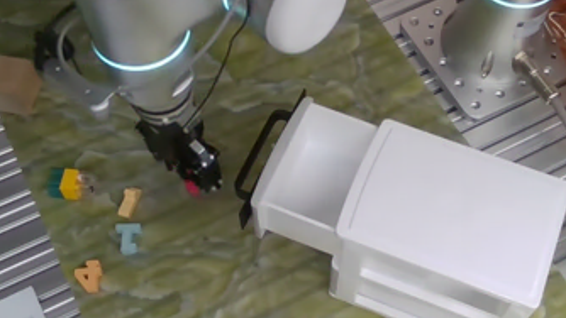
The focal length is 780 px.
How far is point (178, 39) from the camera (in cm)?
78.5
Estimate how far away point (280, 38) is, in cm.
73.0
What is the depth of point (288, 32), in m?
0.724
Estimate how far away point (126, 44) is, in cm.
74.9
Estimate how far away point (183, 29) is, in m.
0.790
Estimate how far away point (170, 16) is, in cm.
74.5
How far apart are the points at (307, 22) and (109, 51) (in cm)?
20.1
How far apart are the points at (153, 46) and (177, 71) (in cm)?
5.9
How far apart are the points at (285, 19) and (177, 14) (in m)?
0.119
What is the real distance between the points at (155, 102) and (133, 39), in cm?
10.7
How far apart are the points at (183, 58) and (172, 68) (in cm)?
1.7
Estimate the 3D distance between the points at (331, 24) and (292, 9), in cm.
6.5
